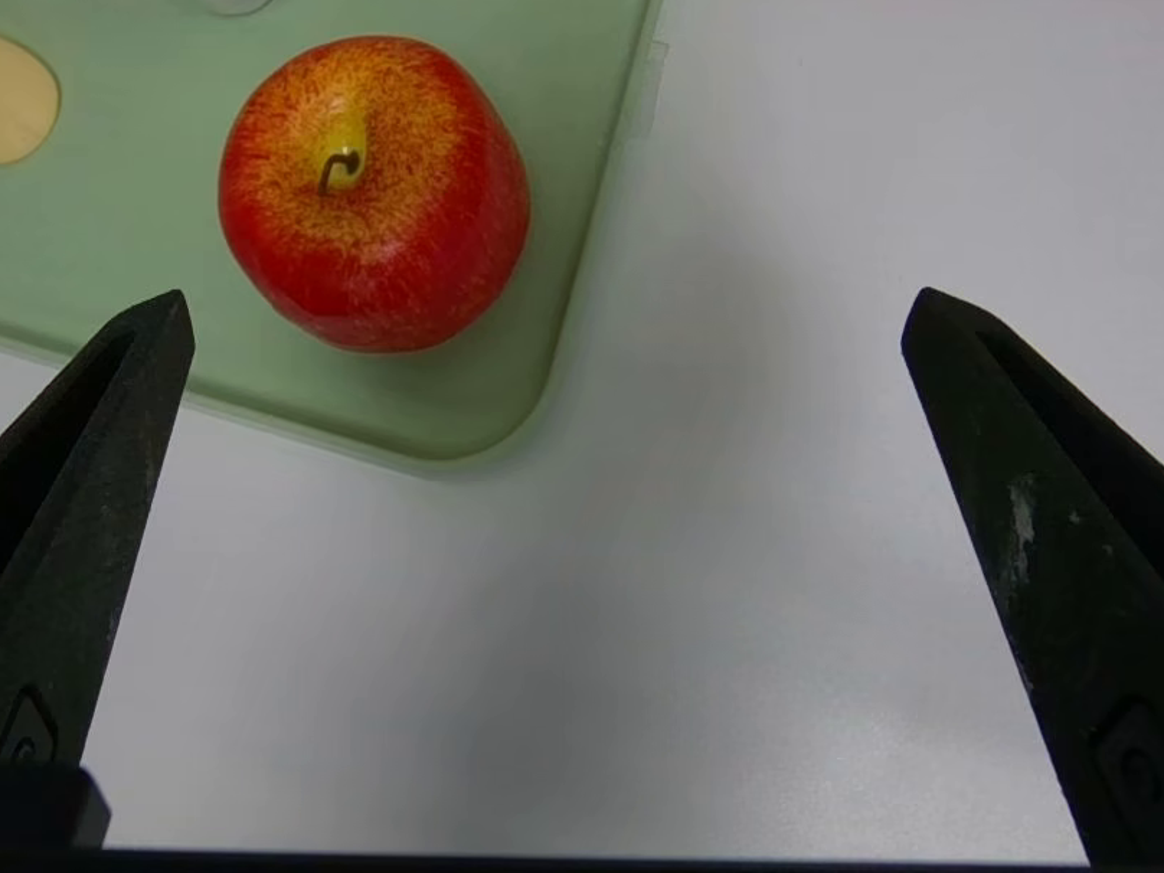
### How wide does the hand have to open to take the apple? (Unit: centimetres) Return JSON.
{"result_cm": 7.1}

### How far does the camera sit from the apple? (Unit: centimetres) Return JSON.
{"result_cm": 22.0}

